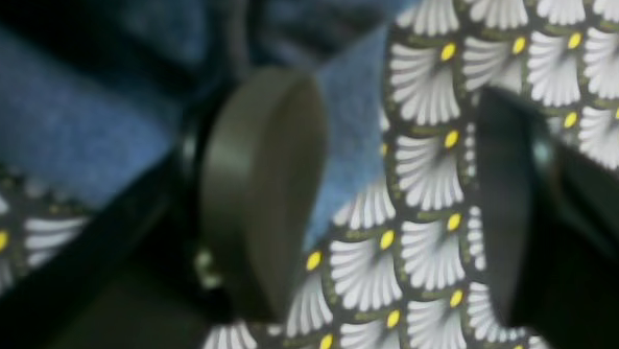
Identify whichever of pixel 600,158 and pixel 362,70 lies farther from the camera.
pixel 600,158
Which one's further back, pixel 115,299 or pixel 16,136?
pixel 16,136
Distance of pixel 161,26 from camera < 20 cm?
yes
